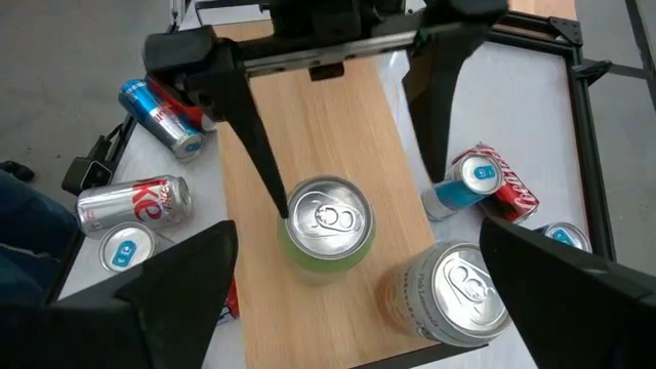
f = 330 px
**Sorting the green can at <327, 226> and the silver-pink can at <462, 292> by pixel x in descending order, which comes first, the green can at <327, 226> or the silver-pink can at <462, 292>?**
The silver-pink can.

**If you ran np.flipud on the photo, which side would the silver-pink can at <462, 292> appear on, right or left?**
Right.

